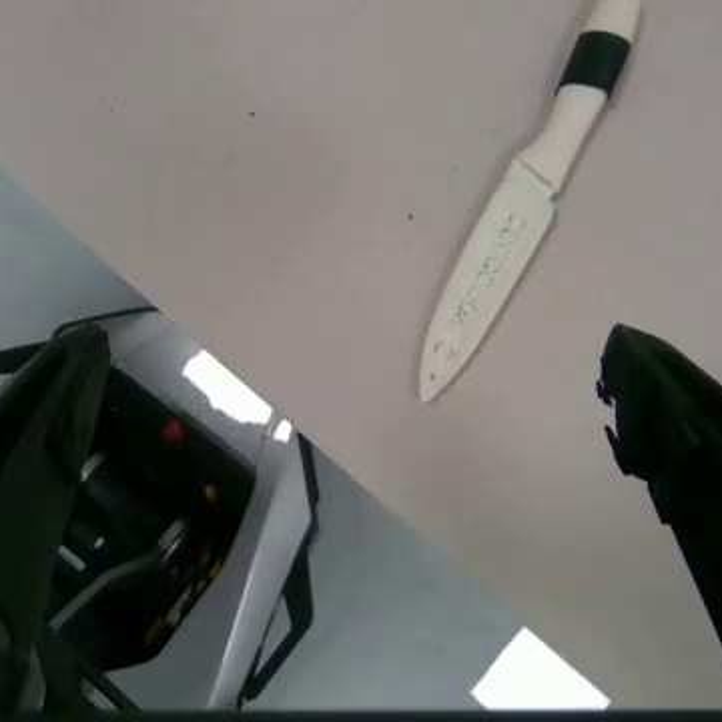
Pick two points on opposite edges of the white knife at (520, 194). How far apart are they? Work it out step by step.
Actual size ~ 2.4 cm
Edge pixels: (502, 185), (553, 212)
Size in pixels = sqrt((553 - 502)**2 + (212 - 185)**2) = 58 px
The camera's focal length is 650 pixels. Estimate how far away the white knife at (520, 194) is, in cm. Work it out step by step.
Depth = focal length * actual size / size in pixels = 650 * 2.4 / 58 = 26.9 cm
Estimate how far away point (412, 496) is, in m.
0.271
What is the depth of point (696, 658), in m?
0.254
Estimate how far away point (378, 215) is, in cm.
28.2
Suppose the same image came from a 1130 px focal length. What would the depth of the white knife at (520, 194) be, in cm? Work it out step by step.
Depth = focal length * actual size / size in pixels = 1130 * 2.4 / 58 = 46.8 cm
